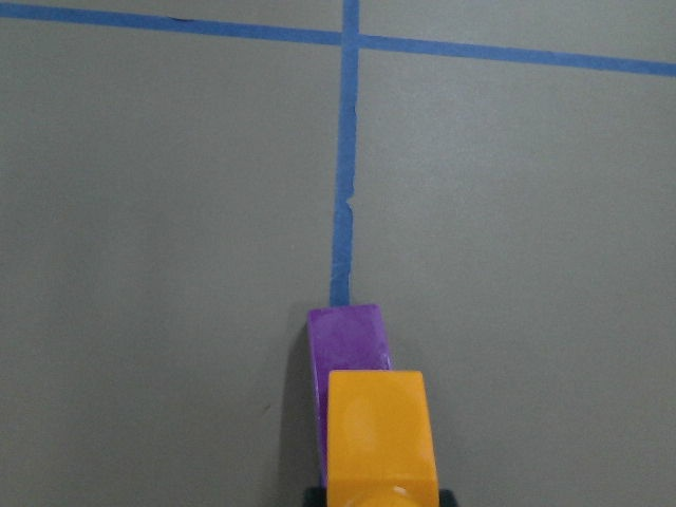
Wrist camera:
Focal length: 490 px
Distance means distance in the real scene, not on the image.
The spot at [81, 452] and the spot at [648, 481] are 10 inches apart.
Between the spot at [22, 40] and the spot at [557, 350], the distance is 13 inches.
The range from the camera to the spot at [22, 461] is 8 inches.
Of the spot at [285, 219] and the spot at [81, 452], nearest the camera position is the spot at [81, 452].
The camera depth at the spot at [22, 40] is 10 inches.
